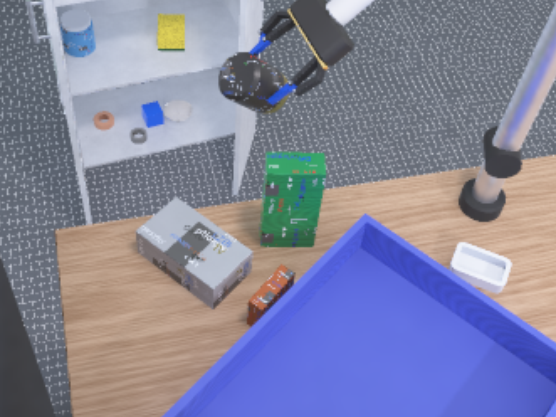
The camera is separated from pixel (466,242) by 1.35 meters.
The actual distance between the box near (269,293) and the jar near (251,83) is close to 0.31 meters.
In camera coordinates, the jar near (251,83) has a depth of 1.21 meters.
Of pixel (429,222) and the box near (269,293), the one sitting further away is pixel (429,222).
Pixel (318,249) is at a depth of 1.35 meters.
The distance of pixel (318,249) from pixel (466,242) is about 0.24 meters.
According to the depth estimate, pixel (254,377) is 1.21 meters from the camera.
